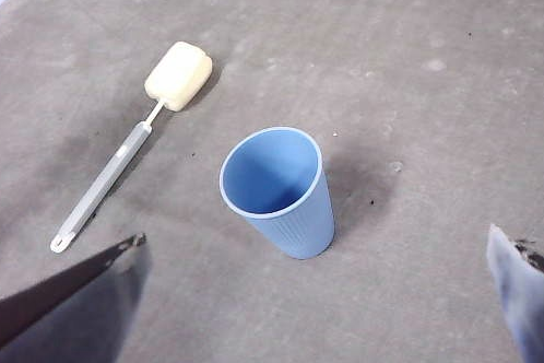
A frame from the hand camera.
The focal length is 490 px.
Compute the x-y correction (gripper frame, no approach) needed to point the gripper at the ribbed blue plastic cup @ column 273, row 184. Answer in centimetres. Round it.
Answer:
Shift 4 centimetres to the left and 11 centimetres down.
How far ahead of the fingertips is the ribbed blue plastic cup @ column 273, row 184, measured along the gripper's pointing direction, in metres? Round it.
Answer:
About 0.28 metres, forward only.
